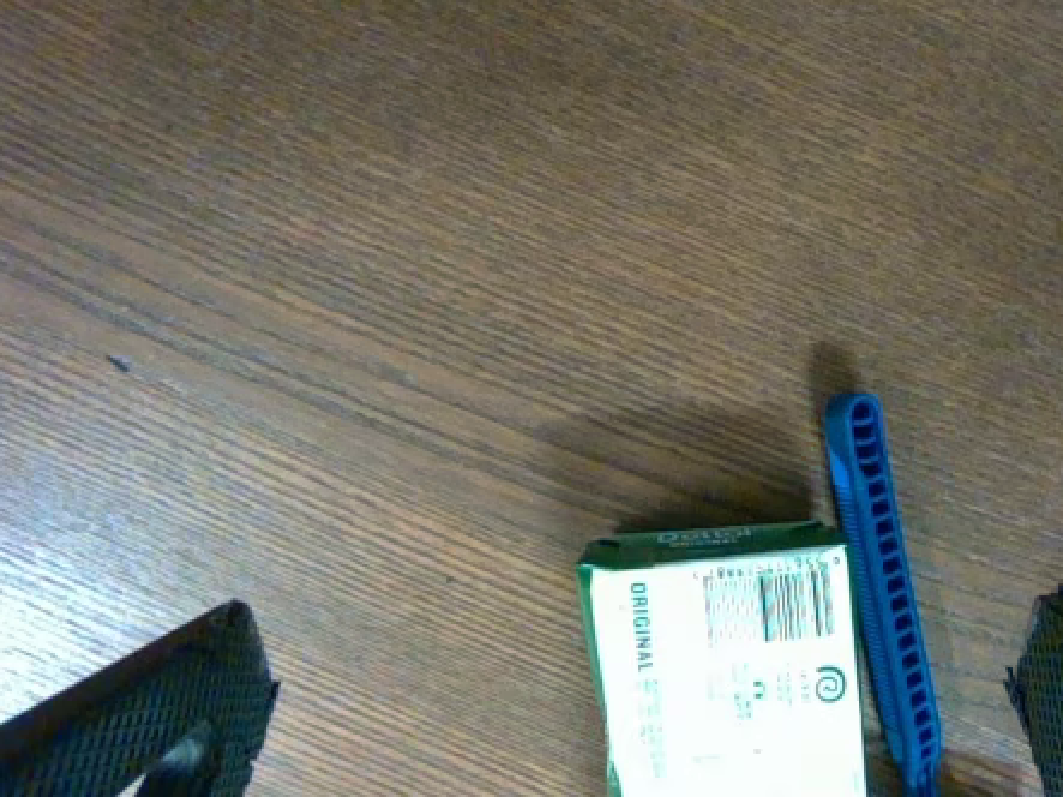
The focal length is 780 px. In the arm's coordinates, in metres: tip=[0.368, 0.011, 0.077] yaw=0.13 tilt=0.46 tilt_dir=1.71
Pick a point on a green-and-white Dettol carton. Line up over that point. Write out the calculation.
Green-and-white Dettol carton: at (721, 627)
Spot straight below the gripper: (647, 511)
Offset right in the image ≈ 0.016 m
Offset up in the image ≈ -0.017 m
Image right, in the arm's axes = (cos(yaw), sin(yaw)) = (cos(0.13), sin(0.13)) = (0.992, 0.130)
Image up, in the arm's axes = (-sin(yaw), cos(yaw)) = (-0.130, 0.992)
Move = offset right × image right + offset up × image up = 0.016 × (0.992, 0.130) + (-0.017) × (-0.130, 0.992) = (0.018, -0.015) m
Goal = tip + move = (0.368, 0.011) + (0.018, -0.015) = (0.386, -0.004) m
Length of the move = √(0.018² + (-0.015)²) = 0.023 m
Already lined up (within 0.02 m)? 0.023 ≥ 0.02, so no
